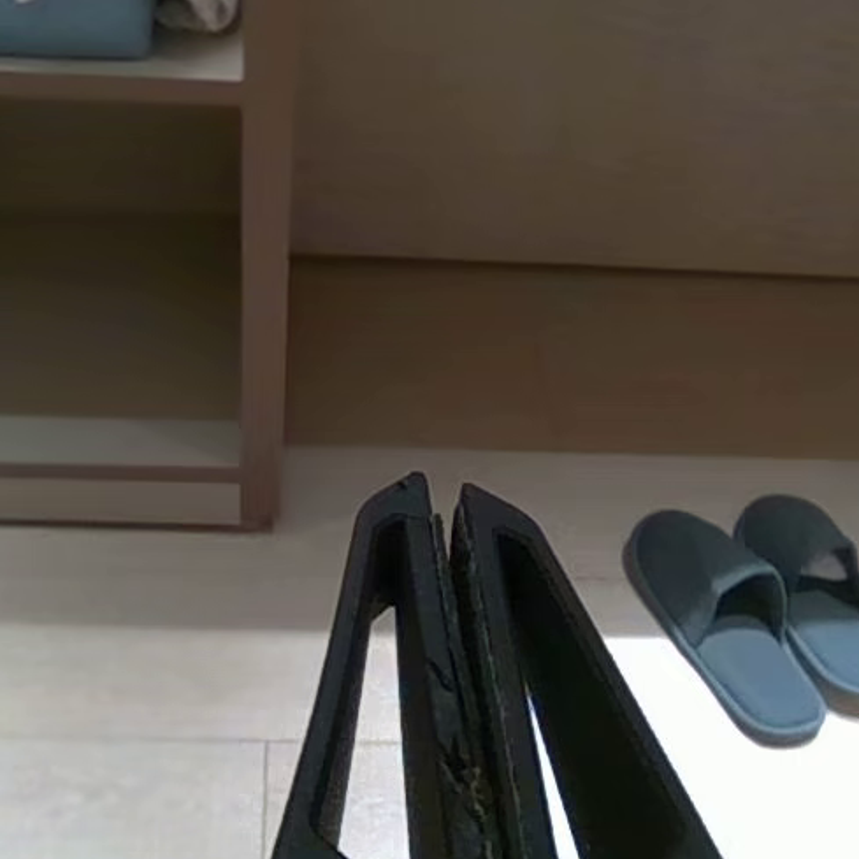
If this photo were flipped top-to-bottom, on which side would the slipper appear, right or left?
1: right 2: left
1: right
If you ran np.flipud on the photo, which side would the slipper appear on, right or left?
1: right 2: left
1: right
